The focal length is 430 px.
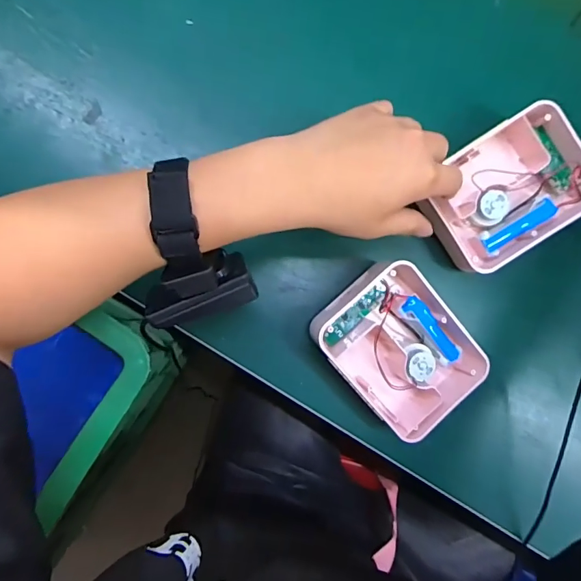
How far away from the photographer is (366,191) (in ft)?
0.880

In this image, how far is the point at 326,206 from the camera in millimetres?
265

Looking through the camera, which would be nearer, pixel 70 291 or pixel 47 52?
pixel 70 291

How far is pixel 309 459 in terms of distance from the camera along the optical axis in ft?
1.893

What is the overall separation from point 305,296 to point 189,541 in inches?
8.27

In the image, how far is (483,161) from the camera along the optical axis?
394 mm

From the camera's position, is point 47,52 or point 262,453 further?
point 262,453

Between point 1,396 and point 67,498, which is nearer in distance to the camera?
point 1,396

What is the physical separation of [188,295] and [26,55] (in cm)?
28.3

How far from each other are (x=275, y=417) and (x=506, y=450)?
269 mm

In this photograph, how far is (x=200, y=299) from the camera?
0.887 ft

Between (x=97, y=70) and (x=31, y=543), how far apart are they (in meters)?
0.356

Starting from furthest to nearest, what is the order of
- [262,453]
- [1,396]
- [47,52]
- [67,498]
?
[262,453]
[47,52]
[67,498]
[1,396]

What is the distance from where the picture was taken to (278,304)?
0.391m

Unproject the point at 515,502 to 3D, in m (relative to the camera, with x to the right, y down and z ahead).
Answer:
(0.213, 0.201, 0.408)

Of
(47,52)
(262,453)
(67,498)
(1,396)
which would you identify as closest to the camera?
(1,396)

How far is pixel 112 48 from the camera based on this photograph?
0.374m

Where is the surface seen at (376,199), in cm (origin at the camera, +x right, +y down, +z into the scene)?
(5.4, -5.7, 27.1)

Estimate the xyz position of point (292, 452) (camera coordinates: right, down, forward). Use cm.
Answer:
(0.3, 21.3, 56.6)

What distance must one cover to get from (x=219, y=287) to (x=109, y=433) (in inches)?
5.20

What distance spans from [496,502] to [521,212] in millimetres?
276

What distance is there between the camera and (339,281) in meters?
0.395

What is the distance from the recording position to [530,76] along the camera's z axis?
16.71 inches
